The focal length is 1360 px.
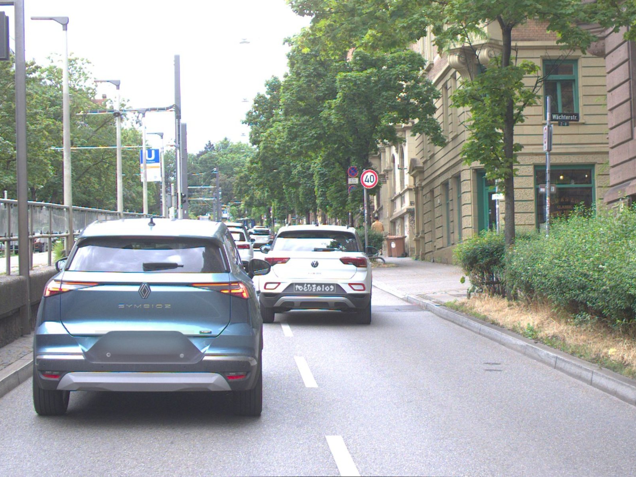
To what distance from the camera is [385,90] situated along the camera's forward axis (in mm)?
44677

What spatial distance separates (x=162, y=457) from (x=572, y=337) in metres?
8.28

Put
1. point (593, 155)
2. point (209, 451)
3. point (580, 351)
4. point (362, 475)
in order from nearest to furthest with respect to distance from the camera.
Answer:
point (362, 475), point (209, 451), point (580, 351), point (593, 155)

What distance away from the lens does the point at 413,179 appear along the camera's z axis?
203 feet

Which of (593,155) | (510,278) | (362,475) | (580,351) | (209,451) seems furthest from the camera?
(593,155)

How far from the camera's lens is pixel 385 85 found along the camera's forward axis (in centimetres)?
4465

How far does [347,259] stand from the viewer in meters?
20.4

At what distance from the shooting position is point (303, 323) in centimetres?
2152

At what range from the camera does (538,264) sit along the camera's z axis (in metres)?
18.4

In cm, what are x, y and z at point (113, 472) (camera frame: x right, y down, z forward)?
(-128, 145, 851)

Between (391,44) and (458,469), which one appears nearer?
(458,469)

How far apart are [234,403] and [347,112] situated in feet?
112

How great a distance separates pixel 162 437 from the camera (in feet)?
32.3

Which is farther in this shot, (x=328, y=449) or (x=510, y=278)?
(x=510, y=278)

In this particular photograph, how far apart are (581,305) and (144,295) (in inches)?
340

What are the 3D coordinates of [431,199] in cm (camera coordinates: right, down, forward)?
(463, -156, 5520)

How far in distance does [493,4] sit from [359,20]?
246cm

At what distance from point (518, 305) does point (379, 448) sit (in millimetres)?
12031

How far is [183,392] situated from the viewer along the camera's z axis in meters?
9.53

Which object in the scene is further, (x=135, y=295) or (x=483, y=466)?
(x=135, y=295)

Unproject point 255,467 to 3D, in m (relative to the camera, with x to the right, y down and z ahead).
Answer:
(-0.40, 1.45, 8.69)

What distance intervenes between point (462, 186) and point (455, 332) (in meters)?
26.6

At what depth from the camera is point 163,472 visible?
8.46m
